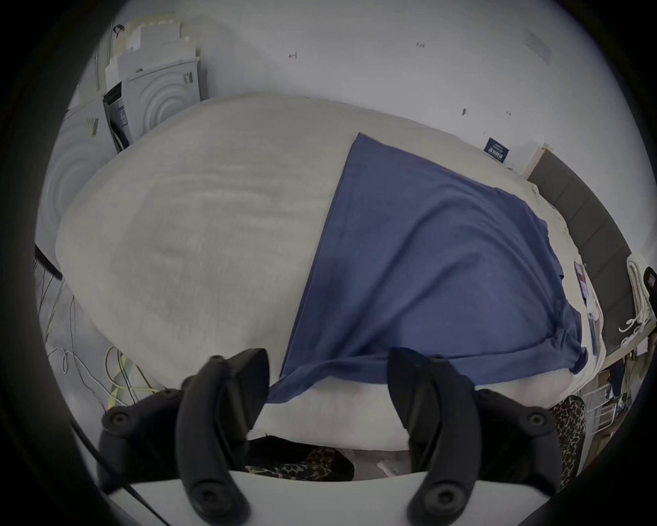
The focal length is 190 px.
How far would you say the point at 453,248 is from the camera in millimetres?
238

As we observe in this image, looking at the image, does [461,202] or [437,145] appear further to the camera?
[437,145]

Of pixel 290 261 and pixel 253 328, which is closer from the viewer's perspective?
pixel 253 328

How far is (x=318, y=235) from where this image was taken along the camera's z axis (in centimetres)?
21.7

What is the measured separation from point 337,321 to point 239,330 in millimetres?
85

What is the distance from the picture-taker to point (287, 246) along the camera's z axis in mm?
204

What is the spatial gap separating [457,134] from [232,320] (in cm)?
131.7

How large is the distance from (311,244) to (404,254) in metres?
0.11

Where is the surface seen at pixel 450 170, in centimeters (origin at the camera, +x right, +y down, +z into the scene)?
(30.6, -23.5, 39.3)

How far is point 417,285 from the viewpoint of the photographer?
0.644ft

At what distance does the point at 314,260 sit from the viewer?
199 millimetres

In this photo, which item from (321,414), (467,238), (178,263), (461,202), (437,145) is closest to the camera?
(321,414)

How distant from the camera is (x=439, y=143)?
21.75 inches

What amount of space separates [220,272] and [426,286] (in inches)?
8.68

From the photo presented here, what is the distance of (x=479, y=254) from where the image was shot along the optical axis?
239 mm

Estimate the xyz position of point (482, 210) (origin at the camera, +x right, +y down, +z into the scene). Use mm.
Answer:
(325, -113, 318)

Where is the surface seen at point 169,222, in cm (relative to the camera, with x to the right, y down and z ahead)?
(-21.7, -5.7, 20.2)

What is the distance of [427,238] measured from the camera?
0.791 ft

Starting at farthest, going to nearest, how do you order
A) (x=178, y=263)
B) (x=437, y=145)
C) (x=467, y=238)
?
(x=437, y=145)
(x=467, y=238)
(x=178, y=263)

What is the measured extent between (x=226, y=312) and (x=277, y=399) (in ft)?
0.28

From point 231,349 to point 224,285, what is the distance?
0.205 ft

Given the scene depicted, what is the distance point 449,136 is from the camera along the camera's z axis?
0.73 metres

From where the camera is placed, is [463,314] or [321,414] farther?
[463,314]
